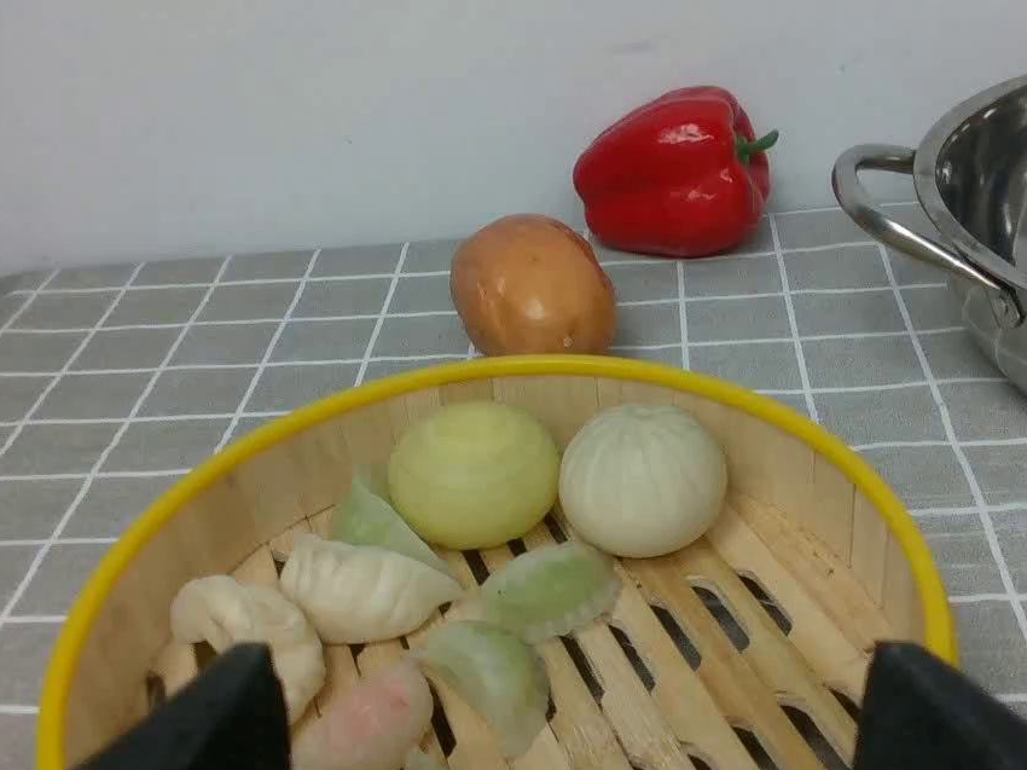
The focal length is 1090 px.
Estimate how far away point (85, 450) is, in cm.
44.4
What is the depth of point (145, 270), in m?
0.566
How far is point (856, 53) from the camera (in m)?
0.504
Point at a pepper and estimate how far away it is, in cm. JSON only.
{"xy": [671, 173], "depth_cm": 48.8}
